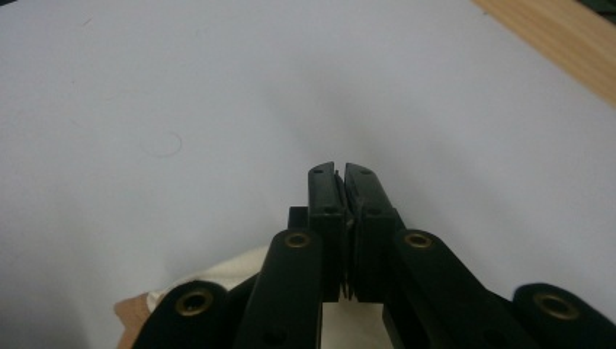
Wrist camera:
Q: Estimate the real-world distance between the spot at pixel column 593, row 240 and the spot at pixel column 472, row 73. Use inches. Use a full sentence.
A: The vector from the spot at pixel column 593, row 240 to the spot at pixel column 472, row 73 has a length of 4.4 inches.
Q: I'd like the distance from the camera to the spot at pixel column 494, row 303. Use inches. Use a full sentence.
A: The spot at pixel column 494, row 303 lies at roughly 2.1 inches from the camera.
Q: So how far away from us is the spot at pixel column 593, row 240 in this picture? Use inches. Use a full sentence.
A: Looking through the camera, the spot at pixel column 593, row 240 is about 6.0 inches away.
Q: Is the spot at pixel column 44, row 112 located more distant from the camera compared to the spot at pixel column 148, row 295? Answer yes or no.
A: yes
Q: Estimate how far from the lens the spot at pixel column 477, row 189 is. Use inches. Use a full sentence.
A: From the viewpoint of this photo, the spot at pixel column 477, row 189 is 6.5 inches away.
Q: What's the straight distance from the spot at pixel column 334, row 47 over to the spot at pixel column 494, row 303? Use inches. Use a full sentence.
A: The actual distance between the spot at pixel column 334, row 47 and the spot at pixel column 494, row 303 is close to 7.3 inches.
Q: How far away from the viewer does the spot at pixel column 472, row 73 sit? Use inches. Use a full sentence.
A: From the viewpoint of this photo, the spot at pixel column 472, row 73 is 7.8 inches away.
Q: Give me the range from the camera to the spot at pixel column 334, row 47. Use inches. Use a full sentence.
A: The spot at pixel column 334, row 47 has a depth from the camera of 8.1 inches.
